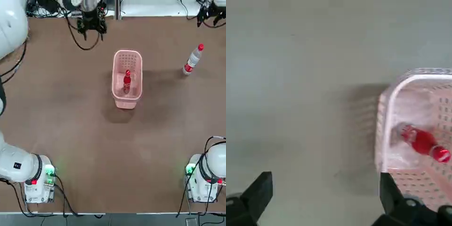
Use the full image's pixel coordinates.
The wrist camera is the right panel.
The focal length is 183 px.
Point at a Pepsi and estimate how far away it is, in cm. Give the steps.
Position in the image: (424, 143)
Edge pixels: (421, 154), (430, 133)
Size in the image = √((430 - 421)² + (154 - 133)²) = 23 px
Actual size ≈ 4.8 cm
Depth = focal length × actual size / size in the image = 183 × 4.8 / 23 = 38.2 cm
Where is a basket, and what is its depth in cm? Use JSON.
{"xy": [383, 136], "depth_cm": 34.2}
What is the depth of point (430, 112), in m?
0.49
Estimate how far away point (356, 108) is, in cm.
49.5
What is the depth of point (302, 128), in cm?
50.5
